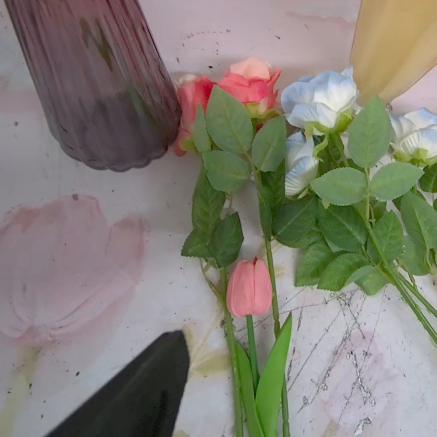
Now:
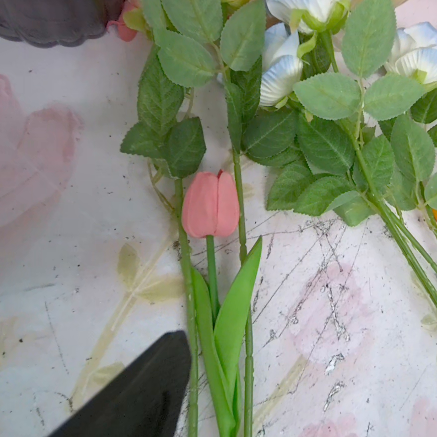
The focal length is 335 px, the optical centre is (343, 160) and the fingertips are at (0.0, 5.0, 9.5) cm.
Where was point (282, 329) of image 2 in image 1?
[313, 396]
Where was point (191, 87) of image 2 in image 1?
[231, 190]
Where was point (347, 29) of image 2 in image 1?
[351, 133]
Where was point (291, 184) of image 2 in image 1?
[315, 262]
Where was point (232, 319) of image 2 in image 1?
[270, 387]
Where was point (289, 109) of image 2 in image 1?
[310, 196]
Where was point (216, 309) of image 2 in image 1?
[256, 379]
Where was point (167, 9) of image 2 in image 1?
[211, 133]
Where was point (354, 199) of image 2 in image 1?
[370, 271]
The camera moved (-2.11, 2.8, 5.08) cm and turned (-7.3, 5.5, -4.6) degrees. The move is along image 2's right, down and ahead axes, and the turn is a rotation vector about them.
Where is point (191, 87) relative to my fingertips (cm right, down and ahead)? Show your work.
Match in image 1: (231, 190)
Lens distortion: small, but non-square pixels can throw off triangulation
Depth by eye ≈ 23.7 cm
Right of the camera ≈ -10.7 cm
Down from the camera ≈ -4.9 cm
Offset = (right, down, depth) - fingertips = (-10.7, -4.9, 23.7) - (0.0, 5.0, 9.5) = (-10.7, -9.9, 14.2) cm
Is that point where the fingertips would close? no
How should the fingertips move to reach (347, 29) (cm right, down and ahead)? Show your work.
Match in image 1: (351, 133)
Lens distortion: small, but non-square pixels can throw off triangulation
Depth by eye ≈ 24.2 cm
Right of the camera ≈ 0.3 cm
Down from the camera ≈ -8.9 cm
Offset = (right, down, depth) - fingertips = (0.3, -8.9, 24.2) - (0.0, 5.0, 9.5) = (0.3, -13.9, 14.7) cm
Is that point where the fingertips would close? no
